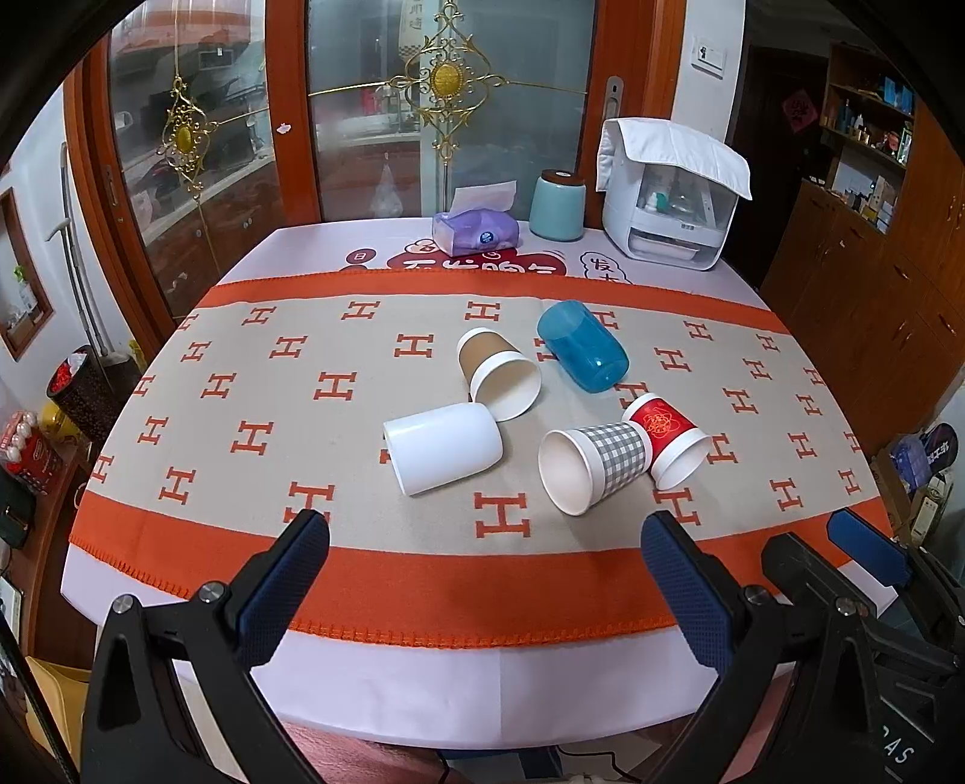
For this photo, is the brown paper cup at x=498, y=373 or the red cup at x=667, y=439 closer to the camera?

red cup

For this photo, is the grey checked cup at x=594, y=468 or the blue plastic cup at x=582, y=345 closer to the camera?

grey checked cup

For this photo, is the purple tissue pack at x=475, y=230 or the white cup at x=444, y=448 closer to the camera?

white cup

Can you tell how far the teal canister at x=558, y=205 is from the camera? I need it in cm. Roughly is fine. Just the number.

63

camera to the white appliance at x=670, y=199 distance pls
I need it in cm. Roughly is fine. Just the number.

57

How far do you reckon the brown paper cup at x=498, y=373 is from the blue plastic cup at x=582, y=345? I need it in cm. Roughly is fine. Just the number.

11

